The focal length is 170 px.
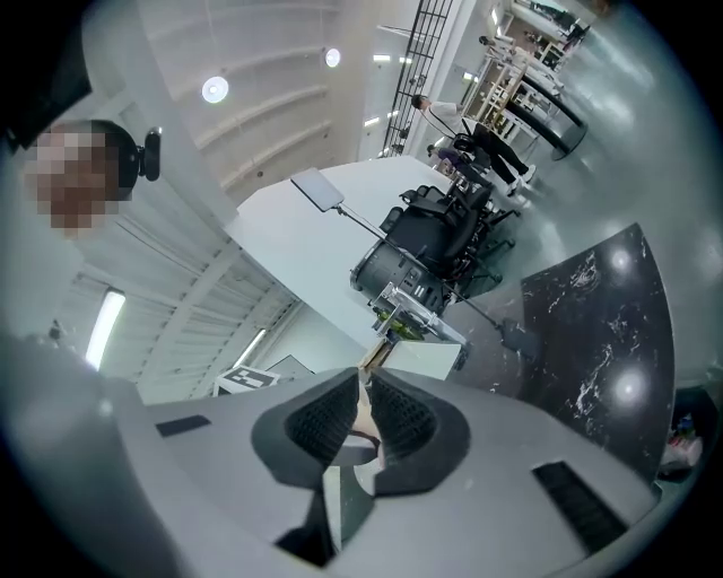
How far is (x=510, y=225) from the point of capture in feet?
4.536

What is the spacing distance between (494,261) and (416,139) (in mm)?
5408

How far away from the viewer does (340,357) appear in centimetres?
386.6

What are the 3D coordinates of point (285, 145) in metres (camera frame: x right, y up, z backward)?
(-2.588, 4.660, -4.496)

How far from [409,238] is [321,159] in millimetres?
6837

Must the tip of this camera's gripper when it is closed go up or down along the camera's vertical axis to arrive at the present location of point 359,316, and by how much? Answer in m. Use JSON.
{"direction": "down", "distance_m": 0.240}

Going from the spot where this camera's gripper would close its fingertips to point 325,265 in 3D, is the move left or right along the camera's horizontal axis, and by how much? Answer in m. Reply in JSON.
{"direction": "left", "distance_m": 0.406}

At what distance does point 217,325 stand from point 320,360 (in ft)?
7.757

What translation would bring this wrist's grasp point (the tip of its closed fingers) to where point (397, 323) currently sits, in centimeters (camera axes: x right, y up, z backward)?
(16.8, -13.1, -66.5)

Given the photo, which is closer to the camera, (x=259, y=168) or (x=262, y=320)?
(x=262, y=320)

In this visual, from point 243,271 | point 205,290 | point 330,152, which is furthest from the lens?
point 330,152

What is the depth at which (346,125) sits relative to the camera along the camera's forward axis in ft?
16.881

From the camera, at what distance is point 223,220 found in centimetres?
143.7

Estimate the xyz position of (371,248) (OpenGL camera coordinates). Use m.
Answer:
(0.087, 0.349, -1.683)

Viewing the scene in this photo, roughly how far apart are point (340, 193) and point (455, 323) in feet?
4.640

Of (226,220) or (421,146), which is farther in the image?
(421,146)

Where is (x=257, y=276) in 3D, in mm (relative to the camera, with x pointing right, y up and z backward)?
(-2001, 147, -2940)

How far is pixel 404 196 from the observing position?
186.8 centimetres

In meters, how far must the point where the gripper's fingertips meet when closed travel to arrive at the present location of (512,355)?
0.221

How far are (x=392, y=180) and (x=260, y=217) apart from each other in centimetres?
244.6

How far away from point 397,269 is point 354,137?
6835 mm

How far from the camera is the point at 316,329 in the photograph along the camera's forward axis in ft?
13.476

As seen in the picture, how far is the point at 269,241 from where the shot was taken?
1542 mm

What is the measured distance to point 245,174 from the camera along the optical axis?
4.159 metres

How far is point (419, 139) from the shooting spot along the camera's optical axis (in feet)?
14.124

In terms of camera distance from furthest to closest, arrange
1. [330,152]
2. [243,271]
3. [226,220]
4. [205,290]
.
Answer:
[330,152]
[243,271]
[205,290]
[226,220]
